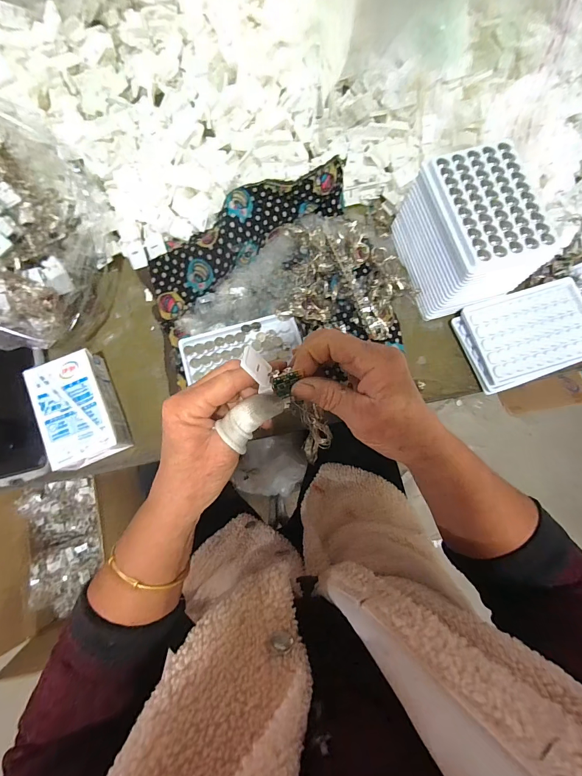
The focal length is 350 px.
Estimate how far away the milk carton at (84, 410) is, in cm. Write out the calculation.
Opposite edges: (59, 357), (94, 463)
True size ≈ 11.5 cm
Size in the image = √((94 − 59)² + (463 − 357)²) = 112 px
Distance from the camera = focal length × true size / size in the image = 350 × 11.5 / 112 = 35.9 cm
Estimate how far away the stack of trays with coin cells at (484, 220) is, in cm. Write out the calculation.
Opposite edges: (397, 254), (538, 200)
True size ≈ 16.0 cm
Size in the image = √((538 − 397)² + (254 − 200)²) = 151 px
Distance from the camera = focal length × true size / size in the image = 350 × 16.0 / 151 = 37.1 cm
